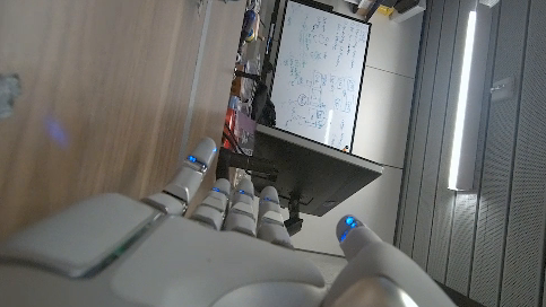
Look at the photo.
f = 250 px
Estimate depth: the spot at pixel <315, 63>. approx. 217.5 cm
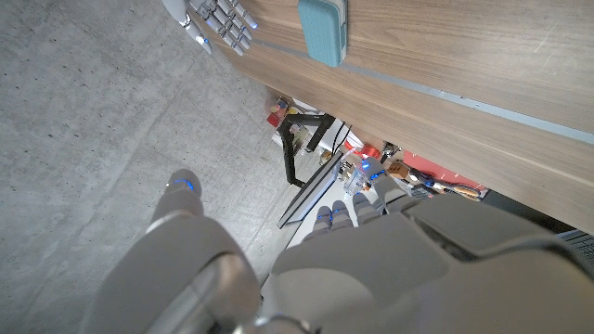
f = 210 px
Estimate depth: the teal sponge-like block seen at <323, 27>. approx. 34.2 cm
